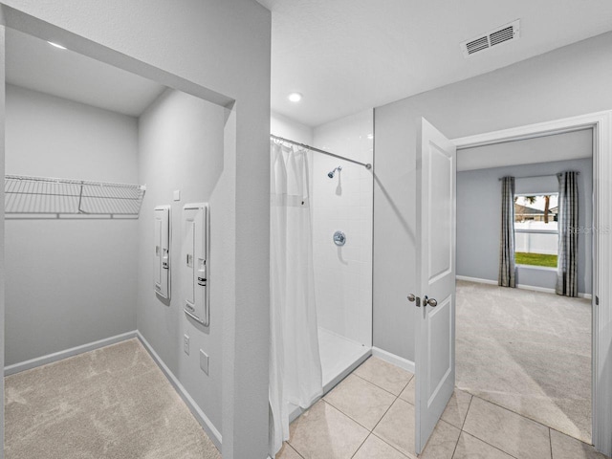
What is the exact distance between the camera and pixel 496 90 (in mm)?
1900

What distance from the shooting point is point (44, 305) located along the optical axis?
7.80 ft

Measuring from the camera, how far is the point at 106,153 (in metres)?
2.70

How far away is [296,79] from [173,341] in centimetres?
234

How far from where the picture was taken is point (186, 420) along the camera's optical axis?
71.0 inches

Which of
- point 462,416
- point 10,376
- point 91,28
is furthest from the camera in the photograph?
point 10,376

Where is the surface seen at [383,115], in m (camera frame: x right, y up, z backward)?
(0.75, 1.10, -2.51)

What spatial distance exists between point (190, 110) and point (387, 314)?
244 cm

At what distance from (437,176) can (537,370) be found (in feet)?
7.30

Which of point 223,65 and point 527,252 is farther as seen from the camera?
point 527,252

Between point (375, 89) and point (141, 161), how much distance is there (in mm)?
2474

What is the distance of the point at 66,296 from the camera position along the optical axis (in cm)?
249

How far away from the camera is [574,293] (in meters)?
4.43

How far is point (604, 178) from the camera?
1499 mm

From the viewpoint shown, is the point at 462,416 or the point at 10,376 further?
the point at 10,376

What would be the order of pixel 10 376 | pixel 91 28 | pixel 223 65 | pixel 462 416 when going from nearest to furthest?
1. pixel 91 28
2. pixel 223 65
3. pixel 462 416
4. pixel 10 376

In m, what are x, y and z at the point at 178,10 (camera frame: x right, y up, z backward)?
(-0.51, 0.87, -1.04)

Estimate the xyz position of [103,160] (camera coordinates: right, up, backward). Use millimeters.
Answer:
(-2083, 714, -2686)

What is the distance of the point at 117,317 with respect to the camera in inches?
110

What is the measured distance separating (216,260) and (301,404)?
1.20 m

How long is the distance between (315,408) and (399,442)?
590mm

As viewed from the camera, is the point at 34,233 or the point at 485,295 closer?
the point at 34,233

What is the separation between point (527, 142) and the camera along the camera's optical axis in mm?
3449
